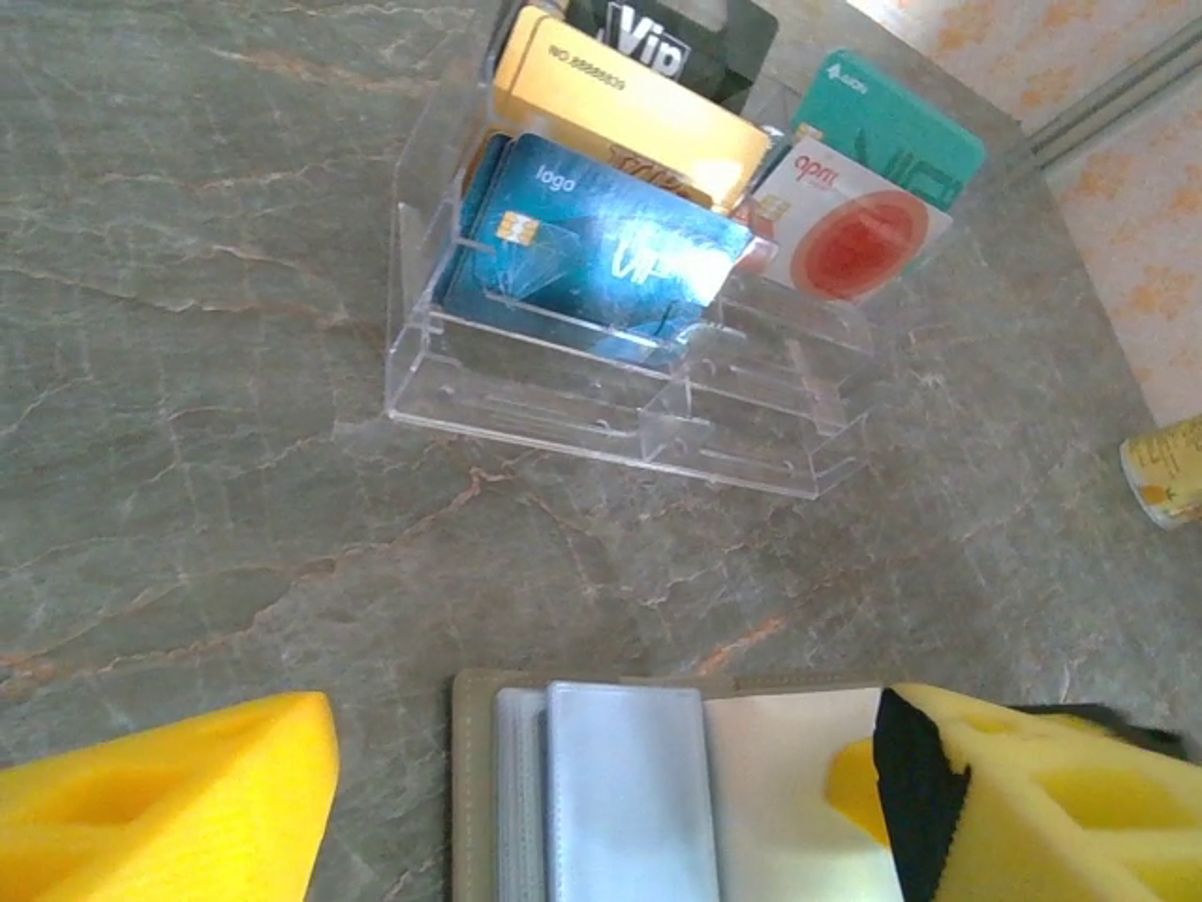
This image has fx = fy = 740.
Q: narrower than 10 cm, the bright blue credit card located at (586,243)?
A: Yep.
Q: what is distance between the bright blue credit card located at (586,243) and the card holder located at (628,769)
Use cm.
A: Around 15.7 cm.
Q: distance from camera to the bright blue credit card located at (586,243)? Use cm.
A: Around 22.3 cm.
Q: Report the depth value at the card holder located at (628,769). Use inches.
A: Around 8.6 in.
